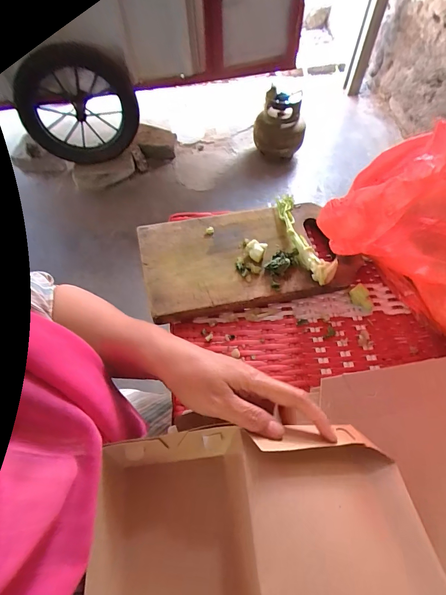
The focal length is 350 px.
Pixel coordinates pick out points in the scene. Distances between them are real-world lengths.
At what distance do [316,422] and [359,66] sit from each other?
8.227ft

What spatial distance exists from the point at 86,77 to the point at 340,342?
4.641 ft

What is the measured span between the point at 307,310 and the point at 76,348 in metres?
0.274

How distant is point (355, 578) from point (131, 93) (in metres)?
1.595

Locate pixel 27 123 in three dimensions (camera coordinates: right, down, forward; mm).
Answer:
(-800, -713, 1440)

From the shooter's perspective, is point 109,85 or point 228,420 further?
point 109,85

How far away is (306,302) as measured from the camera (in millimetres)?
445

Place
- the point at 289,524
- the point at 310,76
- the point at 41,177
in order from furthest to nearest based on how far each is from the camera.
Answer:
1. the point at 310,76
2. the point at 41,177
3. the point at 289,524

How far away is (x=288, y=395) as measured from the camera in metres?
0.290

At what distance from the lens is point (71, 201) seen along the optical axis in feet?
5.579

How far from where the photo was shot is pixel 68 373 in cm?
26.3

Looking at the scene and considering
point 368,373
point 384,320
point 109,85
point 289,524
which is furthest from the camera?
point 109,85

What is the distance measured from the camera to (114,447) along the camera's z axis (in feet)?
0.912

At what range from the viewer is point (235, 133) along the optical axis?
6.023 feet

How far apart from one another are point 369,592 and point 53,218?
1875mm

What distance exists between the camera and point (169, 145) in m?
1.648

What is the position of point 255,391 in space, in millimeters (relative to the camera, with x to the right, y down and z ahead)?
(27, 78, 292)

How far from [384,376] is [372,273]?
0.158m

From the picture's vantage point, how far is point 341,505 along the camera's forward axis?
10.69 inches

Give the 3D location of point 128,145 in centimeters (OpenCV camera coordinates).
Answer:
(-42.9, -68.7, 159.3)

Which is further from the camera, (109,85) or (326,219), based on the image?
(109,85)

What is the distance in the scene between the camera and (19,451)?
0.230m
